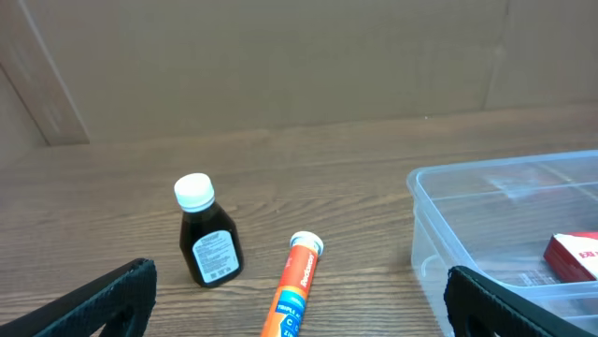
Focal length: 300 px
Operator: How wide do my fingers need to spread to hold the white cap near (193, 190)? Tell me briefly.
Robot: The estimated width of the white cap near (193, 190) is 3 centimeters.
